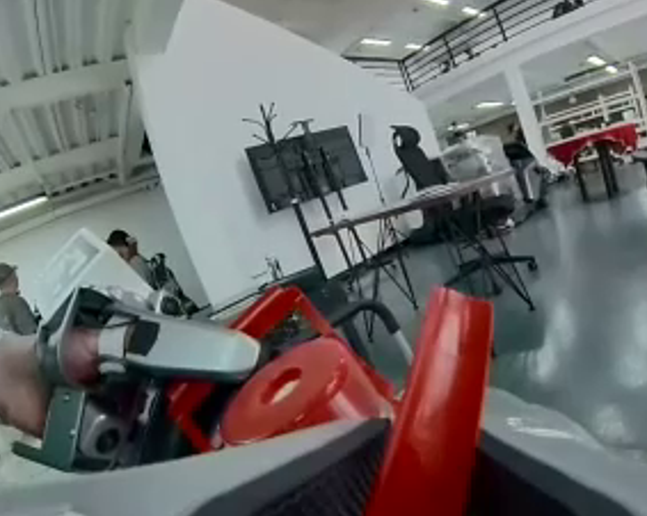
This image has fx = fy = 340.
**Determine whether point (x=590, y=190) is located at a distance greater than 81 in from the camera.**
yes

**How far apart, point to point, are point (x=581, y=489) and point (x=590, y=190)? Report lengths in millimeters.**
roughly 4638 mm

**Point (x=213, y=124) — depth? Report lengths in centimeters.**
323 cm.

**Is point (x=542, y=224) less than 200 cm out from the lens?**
no

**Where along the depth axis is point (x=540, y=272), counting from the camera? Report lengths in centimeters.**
It's 191 cm away.

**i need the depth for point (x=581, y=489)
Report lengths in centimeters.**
Roughly 5 cm.

